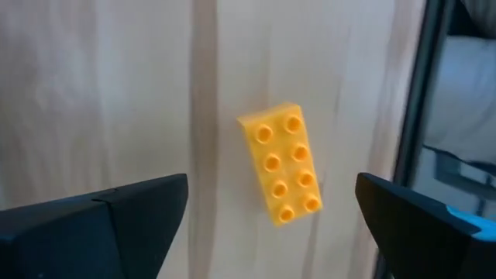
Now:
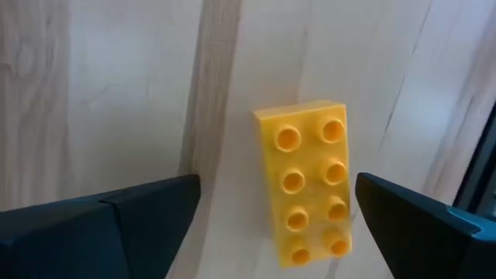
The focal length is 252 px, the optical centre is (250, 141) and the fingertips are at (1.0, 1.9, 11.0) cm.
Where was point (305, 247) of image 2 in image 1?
[289, 208]
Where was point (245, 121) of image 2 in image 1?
[232, 124]
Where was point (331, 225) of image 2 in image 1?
[304, 189]
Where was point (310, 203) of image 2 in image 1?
[286, 176]
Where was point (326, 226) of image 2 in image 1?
[300, 190]
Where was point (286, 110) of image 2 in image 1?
[260, 114]
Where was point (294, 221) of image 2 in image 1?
[277, 191]
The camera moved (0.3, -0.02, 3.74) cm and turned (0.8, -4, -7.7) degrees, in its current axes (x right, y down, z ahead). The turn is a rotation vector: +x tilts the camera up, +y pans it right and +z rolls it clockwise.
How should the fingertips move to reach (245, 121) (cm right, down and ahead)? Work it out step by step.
In image 1: (232, 124)
Lens distortion: small
With the camera's turn undone = (232, 124) rotated by (-0.8, 4, 7.7) degrees = (252, 126)
Disparity in x = 252 - 245 = 7 px, too small to triangulate
Depth by eye ≈ 10.3 cm
Right of the camera = (x - centre x) * depth / focal length = (245 - 250) * 10.3 / 252 = -0.2 cm
Down from the camera = (y - centre y) * depth / focal length = (121 - 141) * 10.3 / 252 = -0.8 cm
Offset = (right, down, depth) - fingertips = (-0.2, -0.8, 10.3) - (1.0, 1.9, 11.0) = (-1.2, -2.7, -0.7) cm
Between the fingers? no
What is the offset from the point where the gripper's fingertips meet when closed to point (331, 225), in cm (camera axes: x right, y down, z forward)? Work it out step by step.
In image 1: (304, 189)
Lens distortion: small
With the camera's turn undone = (304, 189) rotated by (-0.8, 4, 7.7) degrees = (315, 202)
Disparity in y = 202 - 225 = -23 px
Pixels from centre = 202 - 141 = 61 px
Depth = (focal length * move down - pixels from centre * move ahead) / disparity = (252 * (-0.02) - 61 * 3.74) / (-23) = (-5.04 - 228.14) / (-23) = -233.18 / (-23) = 10.1 cm
Right of the camera = (x - centre x) * depth / focal length = (331 - 250) * 10.1 / 252 = 3.2 cm
Down from the camera = (y - centre y) * depth / focal length = (225 - 141) * 10.1 / 252 = 3.4 cm
Offset = (right, down, depth) - fingertips = (3.2, 3.4, 10.1) - (1.0, 1.9, 11.0) = (2.2, 1.5, -0.9) cm
Between the fingers? maybe
